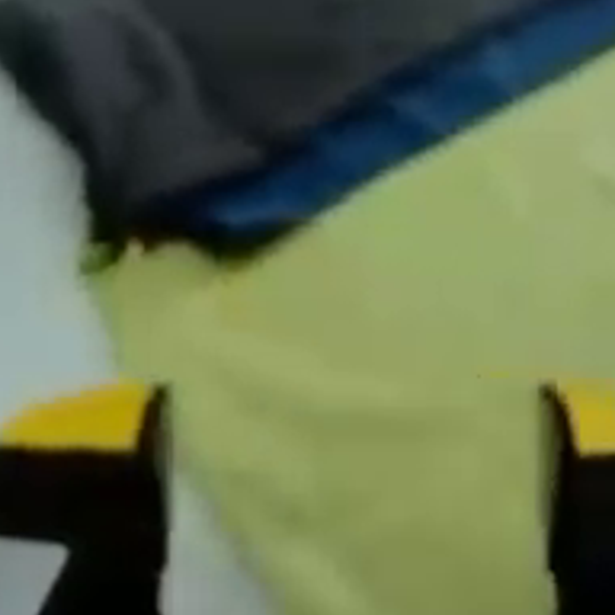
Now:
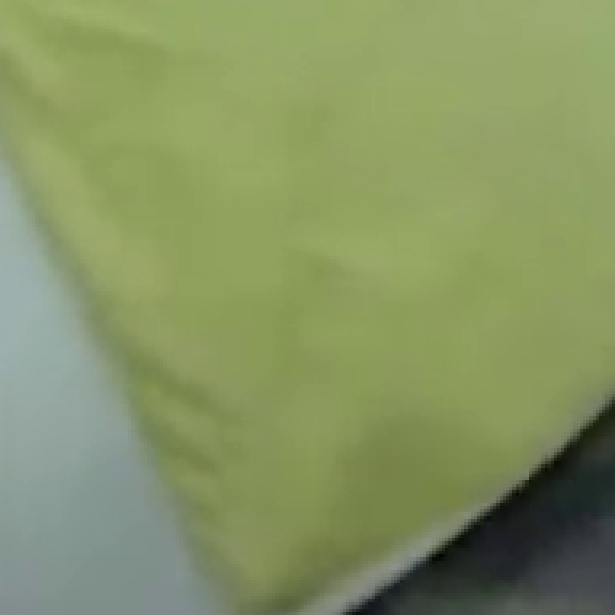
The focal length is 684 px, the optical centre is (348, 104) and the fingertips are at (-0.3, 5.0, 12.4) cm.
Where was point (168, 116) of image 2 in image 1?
[419, 489]
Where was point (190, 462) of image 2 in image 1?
out of view
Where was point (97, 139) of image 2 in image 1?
[355, 536]
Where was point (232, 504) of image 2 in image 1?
out of view
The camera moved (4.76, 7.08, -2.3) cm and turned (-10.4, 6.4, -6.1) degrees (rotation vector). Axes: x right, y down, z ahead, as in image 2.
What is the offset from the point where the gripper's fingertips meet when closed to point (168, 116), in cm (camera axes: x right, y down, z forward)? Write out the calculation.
Match in image 1: (419, 489)
Lens distortion: too large to triangulate
Depth ≈ 19.9 cm
Right of the camera ≈ -5.4 cm
Down from the camera ≈ 0.4 cm
From the fingertips = (right, down, depth) − fingertips = (-5.4, 0.4, 19.9) − (-0.3, 5.0, 12.4) = (-5.1, -4.6, 7.5) cm
Would the fingertips close on that exact spot? no
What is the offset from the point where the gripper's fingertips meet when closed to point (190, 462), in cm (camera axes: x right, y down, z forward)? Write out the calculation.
Match in image 1: out of view, so can't triangulate
Depth ≈ 14.5 cm
Right of the camera ≈ -3.8 cm
Down from the camera ≈ 8.6 cm
From the fingertips = (right, down, depth) − fingertips = (-3.8, 8.6, 14.5) − (-0.3, 5.0, 12.4) = (-3.5, 3.6, 2.1) cm
Would the fingertips close on that exact spot? no
